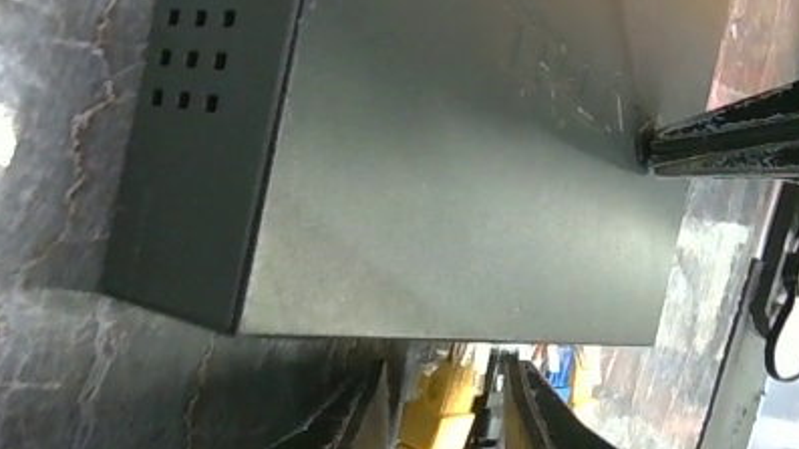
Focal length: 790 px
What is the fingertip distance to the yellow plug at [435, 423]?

Distance is 1 cm.

